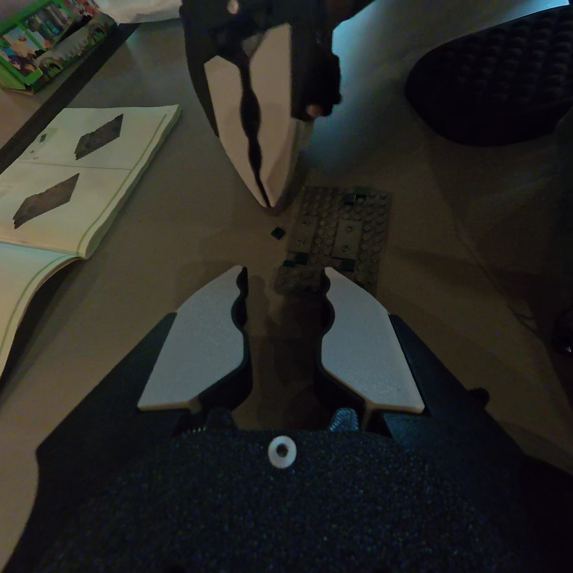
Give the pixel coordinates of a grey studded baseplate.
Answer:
(337, 238)

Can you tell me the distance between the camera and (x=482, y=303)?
0.14 meters

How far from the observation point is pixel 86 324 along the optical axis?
0.589 ft

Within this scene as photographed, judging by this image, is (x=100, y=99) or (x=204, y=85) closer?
(x=204, y=85)

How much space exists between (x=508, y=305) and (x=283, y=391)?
0.14 metres

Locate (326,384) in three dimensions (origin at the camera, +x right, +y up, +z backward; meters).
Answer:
(0.012, -0.029, -0.071)

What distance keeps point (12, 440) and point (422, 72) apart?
417mm

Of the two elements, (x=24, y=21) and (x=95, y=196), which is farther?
(x=24, y=21)

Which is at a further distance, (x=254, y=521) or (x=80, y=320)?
(x=80, y=320)

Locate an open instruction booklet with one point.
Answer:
[77,186]

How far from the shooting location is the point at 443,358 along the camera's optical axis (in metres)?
0.14

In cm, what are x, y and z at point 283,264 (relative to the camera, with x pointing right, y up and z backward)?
(-0.2, 1.6, -17.3)

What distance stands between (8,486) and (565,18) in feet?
1.76

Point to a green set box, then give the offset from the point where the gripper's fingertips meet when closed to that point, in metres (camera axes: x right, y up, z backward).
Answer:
(40,52), offset (-0.347, 0.321, -0.196)

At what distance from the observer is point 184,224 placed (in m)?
0.21

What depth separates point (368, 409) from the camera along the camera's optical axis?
0.205 feet

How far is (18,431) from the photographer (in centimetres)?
15.4

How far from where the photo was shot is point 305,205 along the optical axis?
19.4cm

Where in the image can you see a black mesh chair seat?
[496, 77]

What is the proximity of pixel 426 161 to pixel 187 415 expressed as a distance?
0.768ft

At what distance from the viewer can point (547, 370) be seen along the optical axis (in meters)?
0.13
